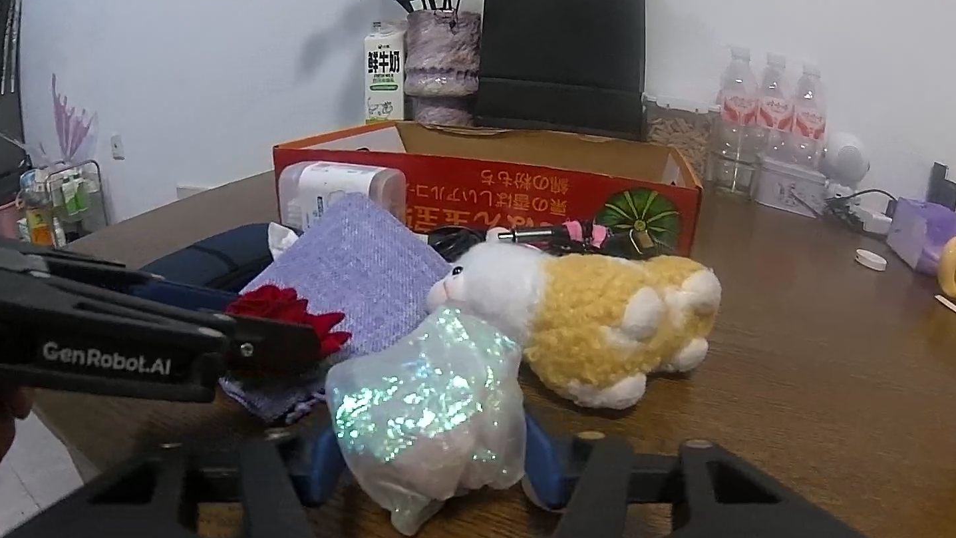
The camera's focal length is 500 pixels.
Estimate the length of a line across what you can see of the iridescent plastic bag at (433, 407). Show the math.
Actual span ≈ 4.5 cm
Endpoints: (400, 339), (473, 490)
Apparent span = √((473 - 400)² + (490 - 339)²) = 168 px
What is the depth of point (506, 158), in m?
0.546
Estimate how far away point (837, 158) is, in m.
0.550
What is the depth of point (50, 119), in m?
1.670
